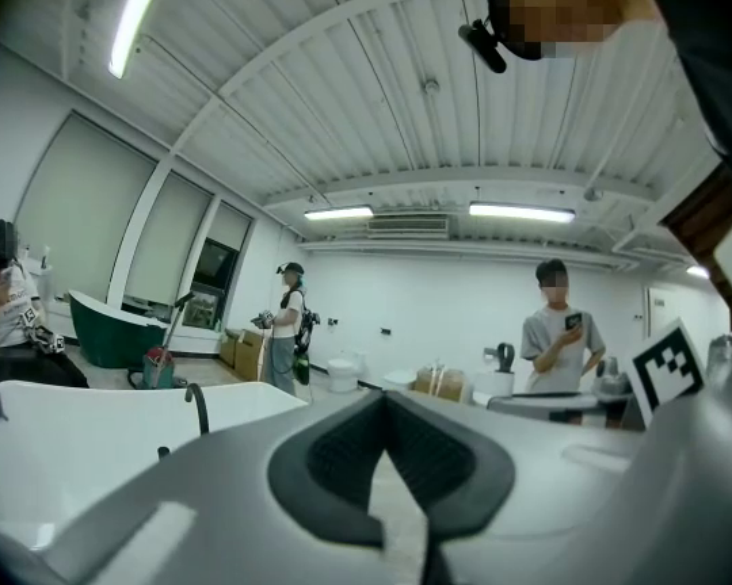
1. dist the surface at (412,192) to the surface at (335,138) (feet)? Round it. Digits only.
4
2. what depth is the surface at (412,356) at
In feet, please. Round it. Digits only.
10
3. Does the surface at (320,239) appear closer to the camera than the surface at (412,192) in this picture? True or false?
False.
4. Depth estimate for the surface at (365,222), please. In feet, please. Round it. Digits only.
11
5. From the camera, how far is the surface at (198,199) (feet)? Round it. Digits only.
8
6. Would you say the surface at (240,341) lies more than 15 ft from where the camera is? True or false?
False.
